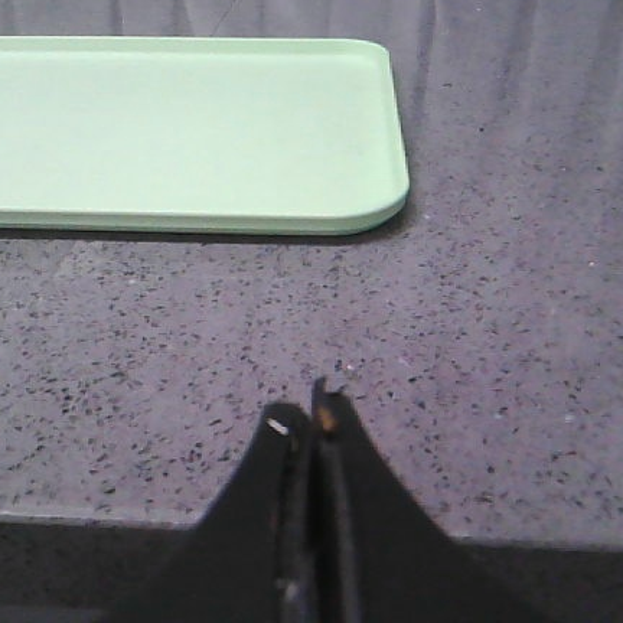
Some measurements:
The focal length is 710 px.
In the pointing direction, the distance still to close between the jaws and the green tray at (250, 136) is 289 millimetres.
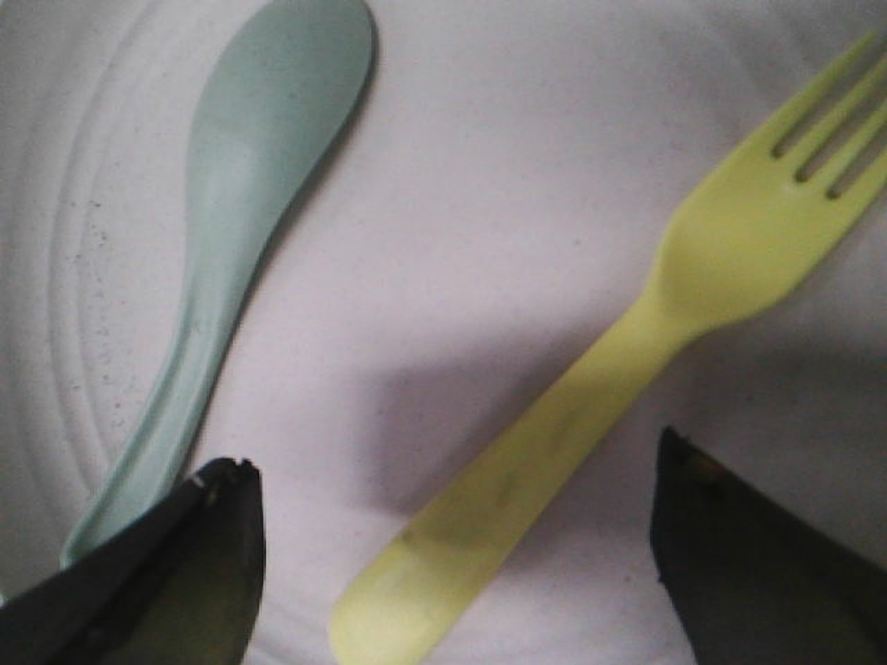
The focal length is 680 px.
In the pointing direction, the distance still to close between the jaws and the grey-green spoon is 62 millimetres.
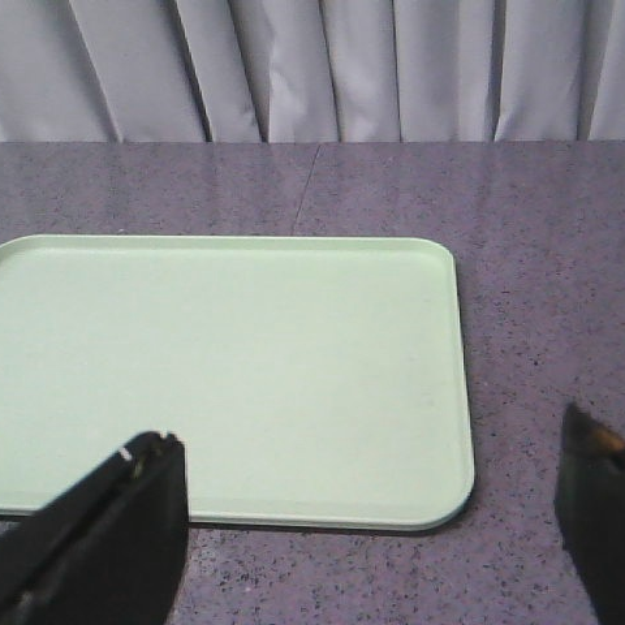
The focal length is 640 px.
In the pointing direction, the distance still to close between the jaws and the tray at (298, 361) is 284 millimetres.
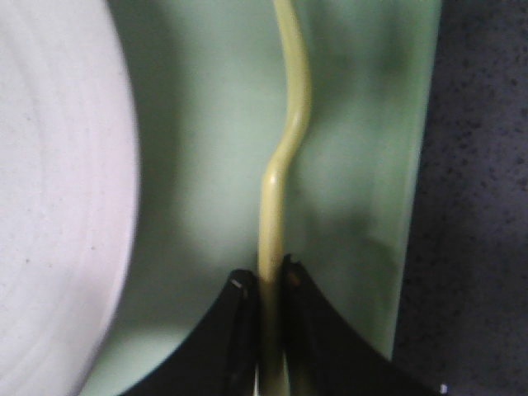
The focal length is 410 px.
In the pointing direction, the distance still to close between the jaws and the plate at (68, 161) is 25 millimetres.
